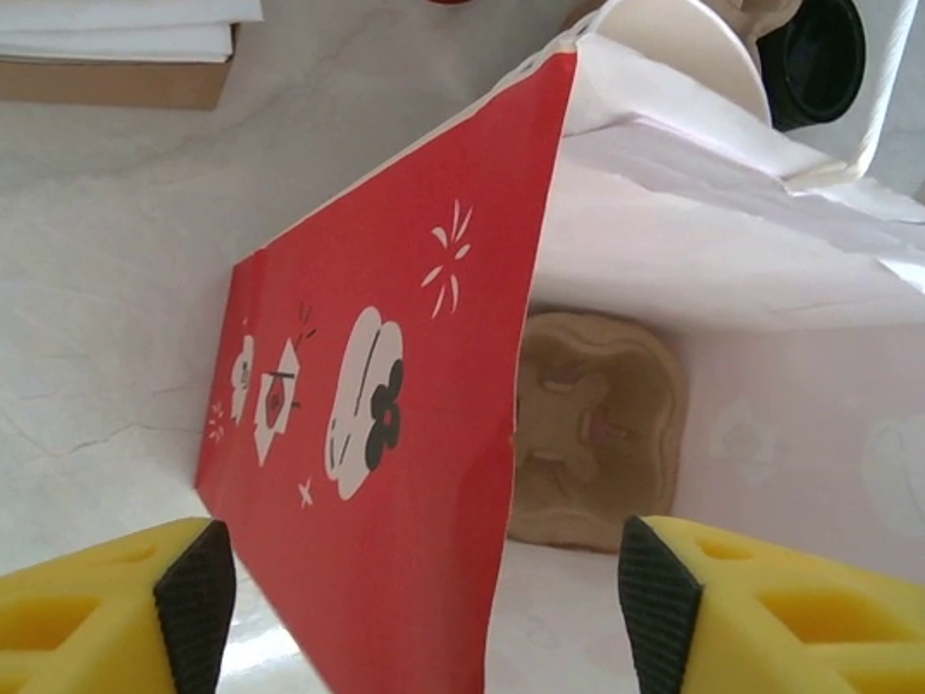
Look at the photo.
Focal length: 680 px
(1) To avoid a collision with the brown pulp cup carrier at pixel (600,384), should the gripper sidestep left or right?
Solution: left
(2) If the gripper moves 3.8 in forward, will its fingertips undershoot the brown pulp cup carrier at pixel (600,384)? Reply YES or NO.
Solution: YES
